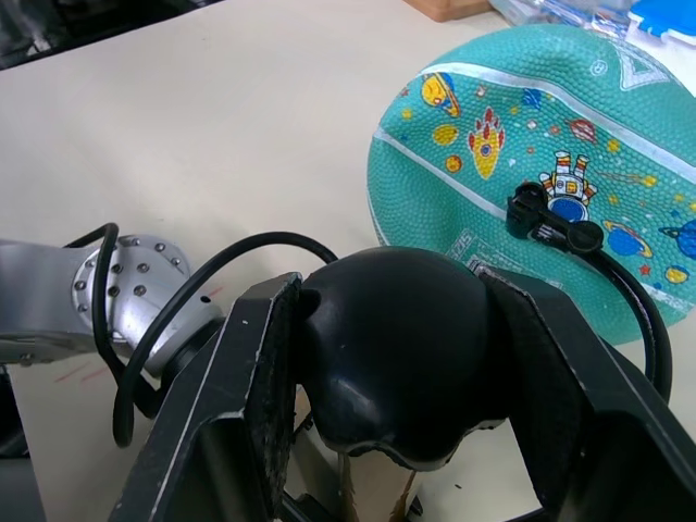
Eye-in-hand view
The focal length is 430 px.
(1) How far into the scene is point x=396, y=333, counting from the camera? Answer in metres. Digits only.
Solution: 0.076
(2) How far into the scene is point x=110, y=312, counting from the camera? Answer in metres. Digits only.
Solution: 0.204
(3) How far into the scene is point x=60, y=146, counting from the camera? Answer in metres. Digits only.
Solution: 0.432
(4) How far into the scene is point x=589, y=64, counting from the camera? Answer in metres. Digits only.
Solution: 0.176
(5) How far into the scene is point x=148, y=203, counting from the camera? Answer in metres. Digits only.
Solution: 0.366
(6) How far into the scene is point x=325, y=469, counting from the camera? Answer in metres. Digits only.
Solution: 0.230
